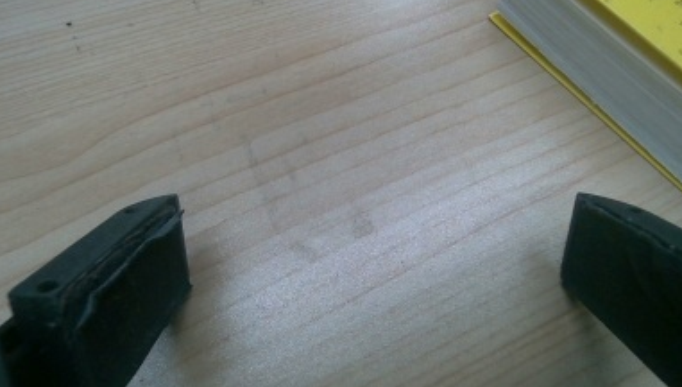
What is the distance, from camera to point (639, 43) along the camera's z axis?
10.2 centimetres

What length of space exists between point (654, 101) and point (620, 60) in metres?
0.014

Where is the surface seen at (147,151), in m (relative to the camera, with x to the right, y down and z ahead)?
(-0.057, -0.012, 0.113)

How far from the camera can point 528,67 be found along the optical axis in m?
0.128

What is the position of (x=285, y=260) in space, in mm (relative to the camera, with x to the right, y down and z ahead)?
(-14, 17, 100)

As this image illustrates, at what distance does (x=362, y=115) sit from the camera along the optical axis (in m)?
0.119

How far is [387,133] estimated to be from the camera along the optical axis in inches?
4.58

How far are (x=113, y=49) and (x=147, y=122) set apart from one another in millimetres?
35

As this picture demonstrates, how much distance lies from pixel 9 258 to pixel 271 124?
0.257 feet

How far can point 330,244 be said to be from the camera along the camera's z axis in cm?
10.2

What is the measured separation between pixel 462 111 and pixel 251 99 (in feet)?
0.216

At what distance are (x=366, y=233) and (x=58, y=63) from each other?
11.8cm

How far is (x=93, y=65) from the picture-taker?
127mm

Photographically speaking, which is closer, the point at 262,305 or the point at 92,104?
the point at 262,305

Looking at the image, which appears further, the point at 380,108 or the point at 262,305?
the point at 380,108

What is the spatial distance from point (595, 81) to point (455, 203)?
0.057 m

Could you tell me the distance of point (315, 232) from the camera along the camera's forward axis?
0.103 metres

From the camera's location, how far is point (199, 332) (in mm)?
93

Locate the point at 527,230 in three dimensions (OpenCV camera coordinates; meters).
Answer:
(0.049, 0.010, 0.104)

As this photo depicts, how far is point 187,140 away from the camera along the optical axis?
0.377 feet
